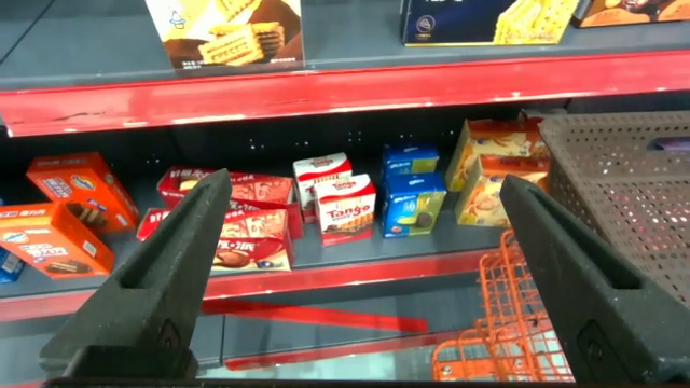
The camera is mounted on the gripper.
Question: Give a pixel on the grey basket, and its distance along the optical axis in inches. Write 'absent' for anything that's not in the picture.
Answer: (624, 171), 17.1 inches

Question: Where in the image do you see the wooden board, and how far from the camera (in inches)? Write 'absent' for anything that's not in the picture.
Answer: absent

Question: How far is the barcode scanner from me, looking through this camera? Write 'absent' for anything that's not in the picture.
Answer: absent

